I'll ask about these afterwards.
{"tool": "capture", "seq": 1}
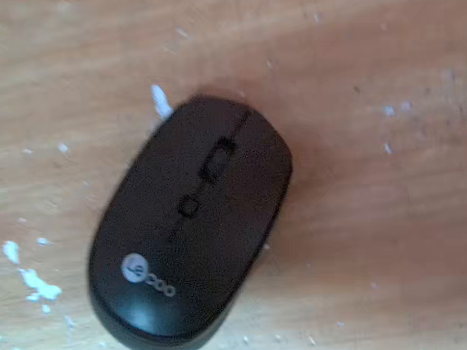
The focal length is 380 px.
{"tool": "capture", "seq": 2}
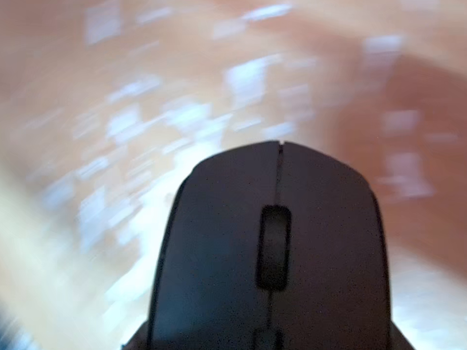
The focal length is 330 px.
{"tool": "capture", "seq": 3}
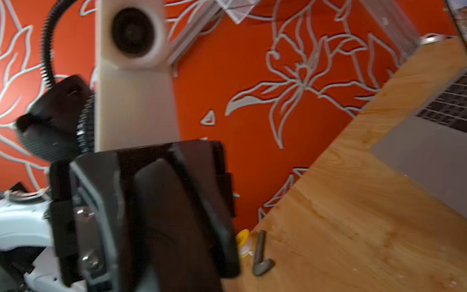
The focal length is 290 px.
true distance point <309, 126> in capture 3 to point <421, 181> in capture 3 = 35.4 cm
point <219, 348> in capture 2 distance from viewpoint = 7.4 cm
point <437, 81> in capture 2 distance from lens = 11.5 cm
